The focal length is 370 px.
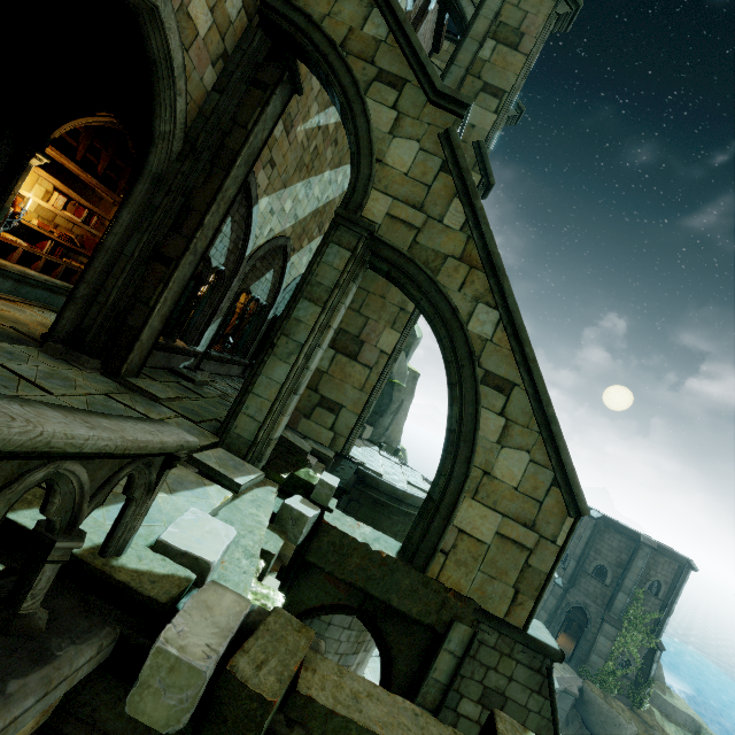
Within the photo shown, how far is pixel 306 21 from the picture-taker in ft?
22.7

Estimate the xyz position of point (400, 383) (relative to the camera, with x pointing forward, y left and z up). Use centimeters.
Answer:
(1727, -154, -73)

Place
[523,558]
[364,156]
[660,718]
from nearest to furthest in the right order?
[523,558]
[364,156]
[660,718]

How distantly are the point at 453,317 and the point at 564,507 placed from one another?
3.80 meters

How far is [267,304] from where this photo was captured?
14484mm

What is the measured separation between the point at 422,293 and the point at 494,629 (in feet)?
19.5

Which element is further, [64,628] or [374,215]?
[374,215]

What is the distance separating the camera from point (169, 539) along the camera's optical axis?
122 inches

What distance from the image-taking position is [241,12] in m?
6.75

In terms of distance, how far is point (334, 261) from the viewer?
6.56 metres

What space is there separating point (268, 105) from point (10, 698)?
8.49m

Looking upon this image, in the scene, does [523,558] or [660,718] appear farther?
[660,718]

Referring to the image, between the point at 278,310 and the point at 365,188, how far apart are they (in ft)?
34.4

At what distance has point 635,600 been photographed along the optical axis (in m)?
23.9

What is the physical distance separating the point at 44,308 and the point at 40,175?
10.8 ft

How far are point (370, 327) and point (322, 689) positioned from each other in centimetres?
900

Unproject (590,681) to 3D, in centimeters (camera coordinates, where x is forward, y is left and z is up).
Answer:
(2278, -1385, -1947)

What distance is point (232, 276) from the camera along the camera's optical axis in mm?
11008

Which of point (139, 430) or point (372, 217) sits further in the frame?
point (372, 217)

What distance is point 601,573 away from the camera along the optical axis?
2972 cm

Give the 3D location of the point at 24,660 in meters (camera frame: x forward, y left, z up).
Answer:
(1.80, 1.68, -1.44)

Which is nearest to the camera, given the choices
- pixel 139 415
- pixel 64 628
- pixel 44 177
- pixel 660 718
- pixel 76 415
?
pixel 76 415

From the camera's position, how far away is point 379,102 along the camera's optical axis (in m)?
6.83
